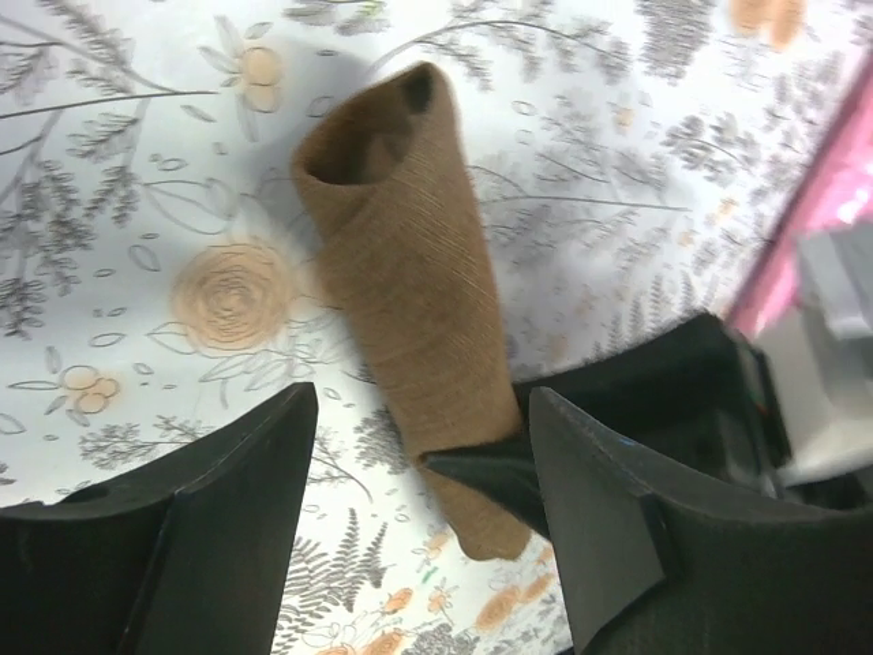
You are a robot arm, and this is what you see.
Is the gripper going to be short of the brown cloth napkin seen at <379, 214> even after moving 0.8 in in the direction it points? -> Yes
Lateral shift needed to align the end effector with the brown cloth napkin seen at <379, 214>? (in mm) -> It comes to 12 mm to the left.
